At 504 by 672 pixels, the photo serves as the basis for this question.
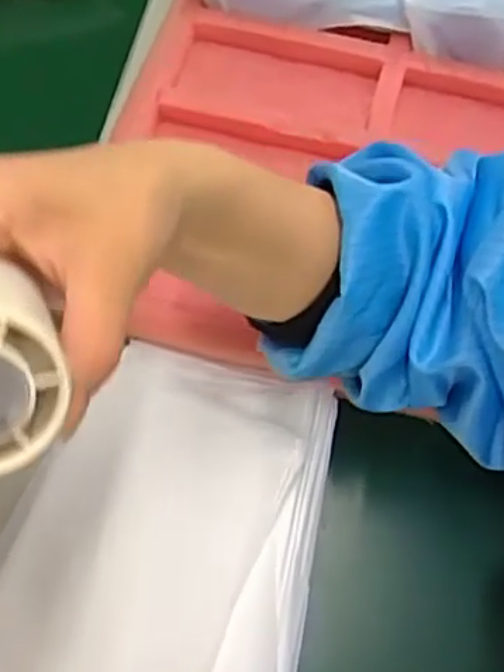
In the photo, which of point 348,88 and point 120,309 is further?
point 348,88

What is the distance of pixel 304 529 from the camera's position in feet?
1.413

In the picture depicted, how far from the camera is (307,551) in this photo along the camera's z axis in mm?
429

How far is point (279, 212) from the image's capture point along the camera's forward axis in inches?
13.90

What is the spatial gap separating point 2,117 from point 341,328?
0.461m

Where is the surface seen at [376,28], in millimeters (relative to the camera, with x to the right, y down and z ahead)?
(90, -220, 597)

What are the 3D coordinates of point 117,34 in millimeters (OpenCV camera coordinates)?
(-114, -256, 715)

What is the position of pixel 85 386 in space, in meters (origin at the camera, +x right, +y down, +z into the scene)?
(-0.054, 0.016, 0.266)

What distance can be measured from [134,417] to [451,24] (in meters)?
0.346

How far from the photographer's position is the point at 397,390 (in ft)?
1.382

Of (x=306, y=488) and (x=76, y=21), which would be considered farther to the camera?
(x=76, y=21)

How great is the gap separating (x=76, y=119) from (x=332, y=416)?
16.67 inches

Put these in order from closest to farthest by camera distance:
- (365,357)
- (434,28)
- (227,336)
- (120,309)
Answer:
(120,309)
(365,357)
(227,336)
(434,28)

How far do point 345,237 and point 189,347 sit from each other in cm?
14.2

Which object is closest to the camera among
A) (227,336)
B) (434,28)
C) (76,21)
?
(227,336)

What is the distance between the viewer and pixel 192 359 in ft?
1.567

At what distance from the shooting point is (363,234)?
1.202 ft

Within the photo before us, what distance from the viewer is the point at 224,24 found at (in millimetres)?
604

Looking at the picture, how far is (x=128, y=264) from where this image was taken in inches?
10.83

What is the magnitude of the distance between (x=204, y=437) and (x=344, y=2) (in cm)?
33.5

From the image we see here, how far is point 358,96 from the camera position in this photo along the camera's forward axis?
0.597 meters

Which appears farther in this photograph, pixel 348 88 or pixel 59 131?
pixel 59 131

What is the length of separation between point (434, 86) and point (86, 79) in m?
0.308
